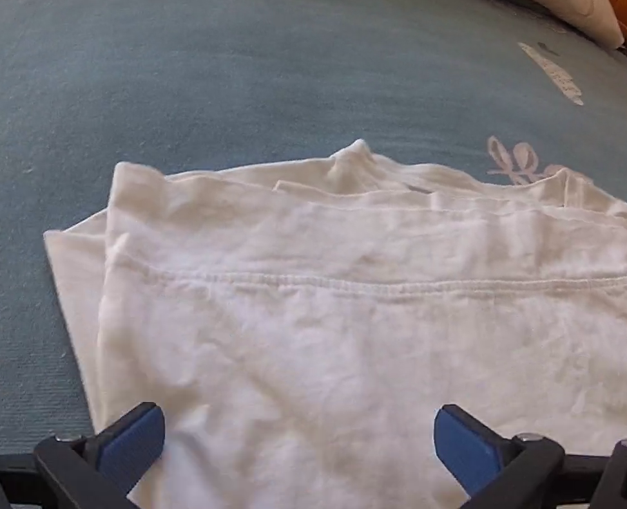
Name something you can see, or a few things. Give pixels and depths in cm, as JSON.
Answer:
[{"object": "white garment", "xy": [370, 346], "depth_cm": 19.9}]

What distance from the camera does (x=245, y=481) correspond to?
14.3 cm

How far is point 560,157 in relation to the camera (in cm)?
37.8

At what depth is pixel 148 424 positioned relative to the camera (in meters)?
0.126

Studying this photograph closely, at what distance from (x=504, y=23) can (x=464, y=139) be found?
0.418 meters

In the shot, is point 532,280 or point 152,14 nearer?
point 532,280

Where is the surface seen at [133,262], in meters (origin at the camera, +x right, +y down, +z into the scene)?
(-0.072, 0.003, 0.185)

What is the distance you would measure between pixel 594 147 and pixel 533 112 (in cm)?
7.9

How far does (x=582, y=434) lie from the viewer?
199mm

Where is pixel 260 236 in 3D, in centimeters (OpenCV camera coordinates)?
(-2.4, -0.8, 21.8)

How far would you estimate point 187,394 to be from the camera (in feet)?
0.524

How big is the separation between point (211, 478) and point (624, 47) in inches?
47.52

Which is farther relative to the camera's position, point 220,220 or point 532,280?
point 532,280

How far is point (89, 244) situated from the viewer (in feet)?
0.603

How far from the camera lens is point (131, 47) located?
30.2 centimetres

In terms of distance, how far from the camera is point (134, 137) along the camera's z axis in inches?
9.58

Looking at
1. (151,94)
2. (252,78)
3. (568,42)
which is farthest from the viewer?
(568,42)

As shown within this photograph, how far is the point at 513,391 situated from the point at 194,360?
0.146 m
